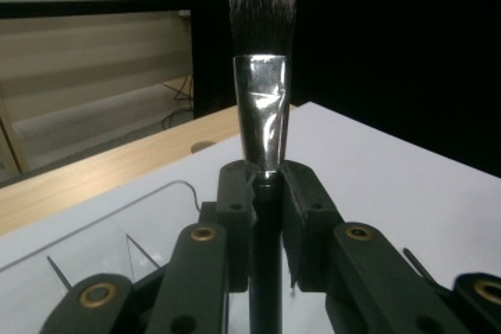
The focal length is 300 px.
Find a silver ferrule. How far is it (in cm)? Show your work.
Position in the image: (262, 71)
Opposite edges: (262, 54), (262, 176)
Size in pixels = 176 - 54 = 122 px
Physical size ~ 3.3 cm
Depth = focal length * physical size / size in pixels = 300 * 3.3 / 122 = 8.1 cm
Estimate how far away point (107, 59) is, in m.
1.384
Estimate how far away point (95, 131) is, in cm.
164.7
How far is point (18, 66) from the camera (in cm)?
113.2
